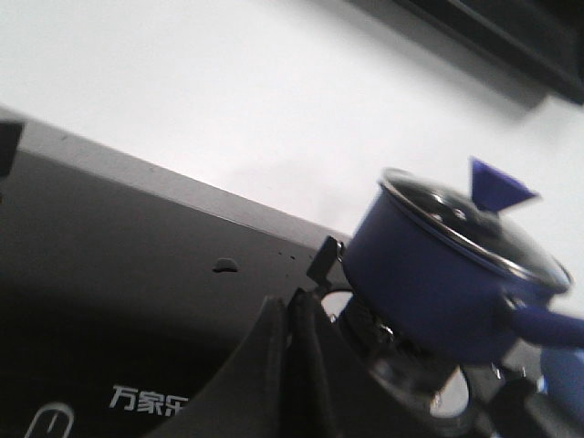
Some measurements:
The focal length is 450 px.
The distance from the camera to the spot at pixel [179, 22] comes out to 51.1cm.
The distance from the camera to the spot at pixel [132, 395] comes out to 26.7cm.
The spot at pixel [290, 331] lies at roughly 9.4cm from the camera.
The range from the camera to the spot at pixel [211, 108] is 55.9cm.
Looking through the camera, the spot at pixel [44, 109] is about 52.4cm away.
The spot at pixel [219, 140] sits 58.0cm from the camera.
